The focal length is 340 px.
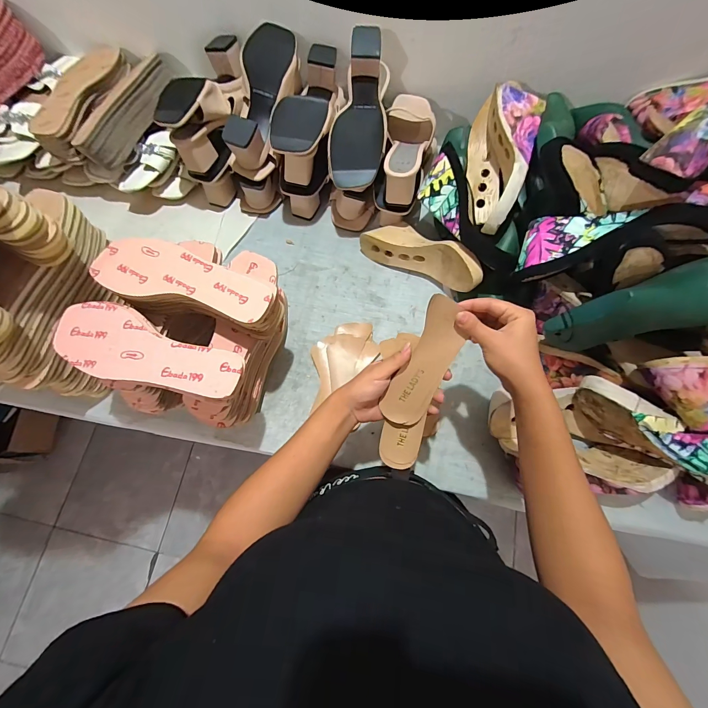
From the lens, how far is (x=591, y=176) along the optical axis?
0.472 metres

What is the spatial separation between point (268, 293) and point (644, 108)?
0.694 m

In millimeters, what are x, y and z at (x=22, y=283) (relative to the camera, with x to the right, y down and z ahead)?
(-421, -89, 426)

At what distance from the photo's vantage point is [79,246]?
0.464m

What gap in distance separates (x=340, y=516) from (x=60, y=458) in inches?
61.04

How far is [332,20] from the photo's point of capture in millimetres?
578

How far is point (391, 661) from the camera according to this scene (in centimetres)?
15.2

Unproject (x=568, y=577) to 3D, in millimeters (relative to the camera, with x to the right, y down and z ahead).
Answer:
(189, 196, 294)

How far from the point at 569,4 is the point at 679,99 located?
23.4 centimetres

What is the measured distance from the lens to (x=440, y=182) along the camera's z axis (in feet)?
1.817

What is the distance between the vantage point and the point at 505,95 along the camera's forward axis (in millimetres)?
524

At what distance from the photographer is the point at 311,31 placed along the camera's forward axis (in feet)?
1.909

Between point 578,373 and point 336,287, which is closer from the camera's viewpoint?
point 578,373

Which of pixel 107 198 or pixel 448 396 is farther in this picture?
pixel 107 198

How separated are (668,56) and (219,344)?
0.825 metres

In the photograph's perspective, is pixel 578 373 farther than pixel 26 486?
No

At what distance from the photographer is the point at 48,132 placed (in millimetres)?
579

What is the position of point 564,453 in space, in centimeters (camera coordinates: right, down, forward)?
(20.1, 9.5, 32.0)

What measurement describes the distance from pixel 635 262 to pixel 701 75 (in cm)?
39.2

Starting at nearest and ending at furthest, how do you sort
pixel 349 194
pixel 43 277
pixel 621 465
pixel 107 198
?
pixel 43 277 → pixel 621 465 → pixel 349 194 → pixel 107 198

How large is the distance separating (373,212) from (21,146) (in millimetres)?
696

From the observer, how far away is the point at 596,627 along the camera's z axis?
0.260 meters

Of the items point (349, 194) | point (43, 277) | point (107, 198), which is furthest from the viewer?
point (107, 198)
